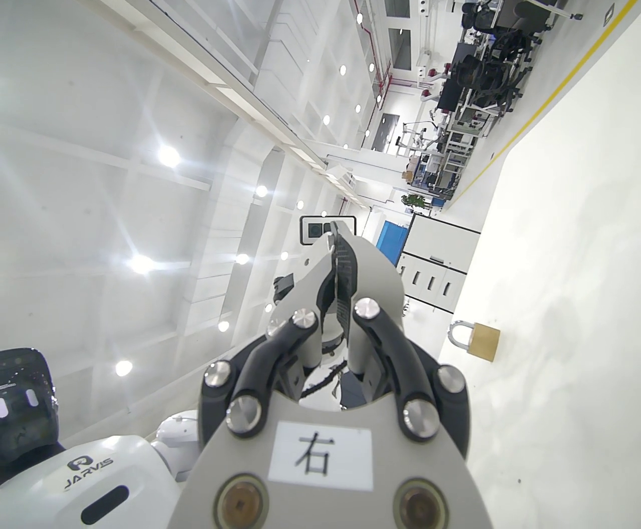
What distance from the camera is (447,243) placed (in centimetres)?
209.4

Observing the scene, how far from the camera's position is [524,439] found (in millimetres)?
218

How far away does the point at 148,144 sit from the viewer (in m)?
2.839

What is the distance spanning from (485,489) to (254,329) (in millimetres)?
6700

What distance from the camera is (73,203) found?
230.3 centimetres

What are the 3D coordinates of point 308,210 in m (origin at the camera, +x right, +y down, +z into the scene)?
(-0.469, -1.145, 6.647)

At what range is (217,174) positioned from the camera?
3.850 m

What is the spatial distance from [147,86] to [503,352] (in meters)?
3.967

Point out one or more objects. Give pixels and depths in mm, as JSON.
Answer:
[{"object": "white table", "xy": [551, 250], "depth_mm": 289}, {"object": "brass padlock", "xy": [479, 340], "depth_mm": 349}]

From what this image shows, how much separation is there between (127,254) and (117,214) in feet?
1.757

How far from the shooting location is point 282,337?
88 millimetres

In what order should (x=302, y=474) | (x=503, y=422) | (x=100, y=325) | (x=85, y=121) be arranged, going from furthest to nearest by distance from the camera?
(x=100, y=325), (x=85, y=121), (x=503, y=422), (x=302, y=474)

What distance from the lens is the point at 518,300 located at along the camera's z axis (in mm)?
330

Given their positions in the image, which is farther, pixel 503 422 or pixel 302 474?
pixel 503 422

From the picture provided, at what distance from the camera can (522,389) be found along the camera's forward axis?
0.254 meters

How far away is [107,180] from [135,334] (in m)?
2.446

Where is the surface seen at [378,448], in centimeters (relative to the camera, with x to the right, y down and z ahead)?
(1.4, 5.2, 6.1)

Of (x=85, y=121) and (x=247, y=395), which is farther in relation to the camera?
(x=85, y=121)
